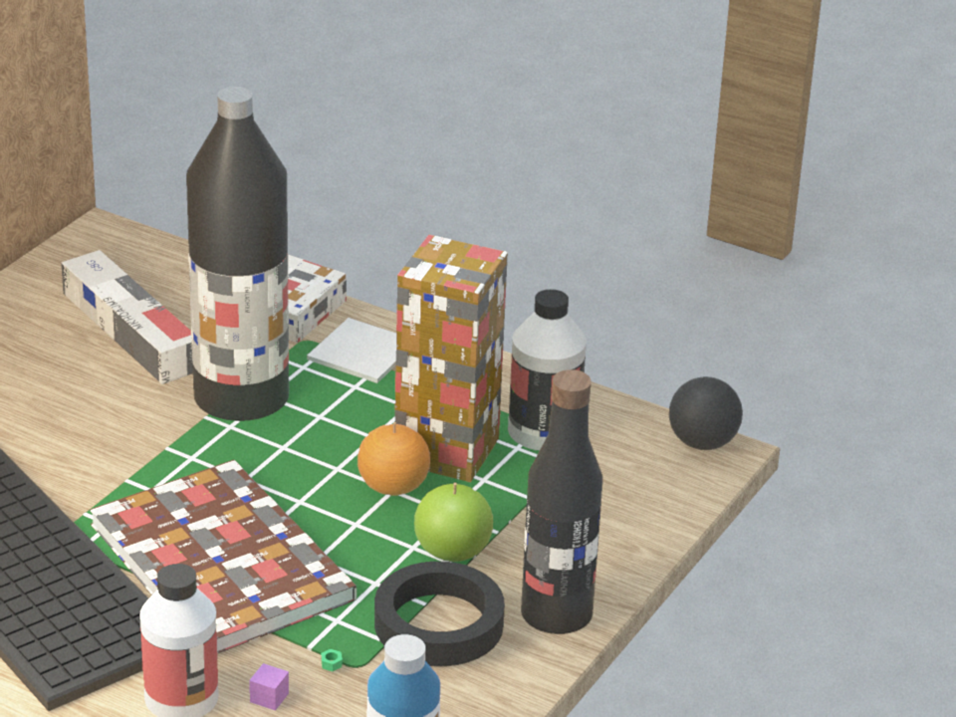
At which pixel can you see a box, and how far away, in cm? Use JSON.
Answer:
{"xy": [451, 352], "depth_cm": 218.0}

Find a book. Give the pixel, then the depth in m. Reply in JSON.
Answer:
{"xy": [226, 551], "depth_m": 2.128}

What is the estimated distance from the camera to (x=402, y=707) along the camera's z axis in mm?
1881

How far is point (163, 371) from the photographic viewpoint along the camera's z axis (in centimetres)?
235.7

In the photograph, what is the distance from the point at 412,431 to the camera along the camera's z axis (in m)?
2.216

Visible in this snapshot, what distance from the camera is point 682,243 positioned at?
428.4cm

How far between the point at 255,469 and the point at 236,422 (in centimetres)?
7.5

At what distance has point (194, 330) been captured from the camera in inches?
90.08

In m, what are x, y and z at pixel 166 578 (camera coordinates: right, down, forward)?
(-0.237, 0.167, 1.934)

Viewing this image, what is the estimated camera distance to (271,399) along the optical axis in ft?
7.598

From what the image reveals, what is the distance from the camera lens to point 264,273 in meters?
2.237

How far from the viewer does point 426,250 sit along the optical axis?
7.191 feet

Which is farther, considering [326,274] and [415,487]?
[326,274]

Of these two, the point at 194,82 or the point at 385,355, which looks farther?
the point at 194,82

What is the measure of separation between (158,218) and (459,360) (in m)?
2.189

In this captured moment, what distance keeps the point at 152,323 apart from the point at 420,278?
13.62 inches

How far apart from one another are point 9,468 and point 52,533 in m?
0.103

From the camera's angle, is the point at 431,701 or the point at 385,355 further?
the point at 385,355

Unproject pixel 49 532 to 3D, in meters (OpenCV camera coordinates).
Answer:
(-0.362, 0.147, 2.149)
